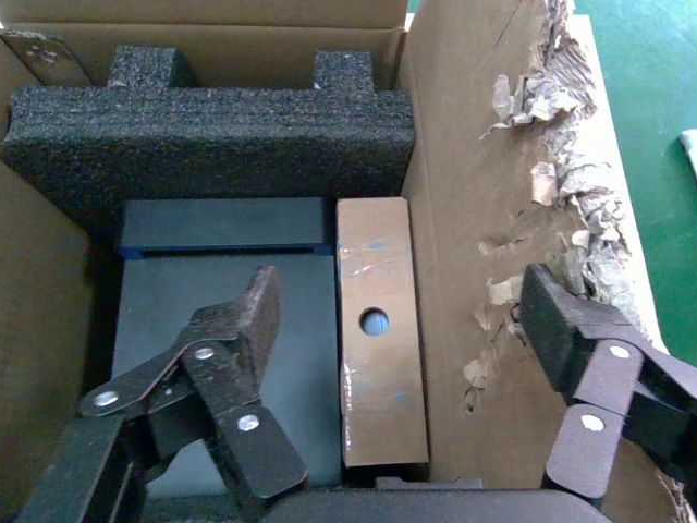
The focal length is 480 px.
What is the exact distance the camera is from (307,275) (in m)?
0.387

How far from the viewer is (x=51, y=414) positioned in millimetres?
370

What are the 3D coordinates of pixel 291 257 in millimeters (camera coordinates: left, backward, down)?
(46, -390, -3)

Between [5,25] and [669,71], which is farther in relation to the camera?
[669,71]

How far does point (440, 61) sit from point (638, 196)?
1067 millimetres

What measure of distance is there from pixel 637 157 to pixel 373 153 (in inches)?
43.06

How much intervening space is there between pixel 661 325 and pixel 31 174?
117.0 centimetres

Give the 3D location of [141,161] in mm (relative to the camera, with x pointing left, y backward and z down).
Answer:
(144, -339, -69)

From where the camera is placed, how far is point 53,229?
39.0 centimetres

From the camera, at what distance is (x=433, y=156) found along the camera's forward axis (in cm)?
28.8

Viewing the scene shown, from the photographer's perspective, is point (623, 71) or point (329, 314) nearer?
point (329, 314)

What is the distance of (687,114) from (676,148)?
0.116m

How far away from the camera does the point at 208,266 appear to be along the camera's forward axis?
39.2 centimetres

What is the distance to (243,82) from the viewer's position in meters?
0.389

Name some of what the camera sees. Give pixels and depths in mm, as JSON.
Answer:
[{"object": "dark block", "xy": [214, 142], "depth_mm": 321}, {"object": "box", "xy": [383, 381], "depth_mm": 312}]

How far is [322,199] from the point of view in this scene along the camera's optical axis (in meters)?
0.386

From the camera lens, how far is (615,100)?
119.6 centimetres
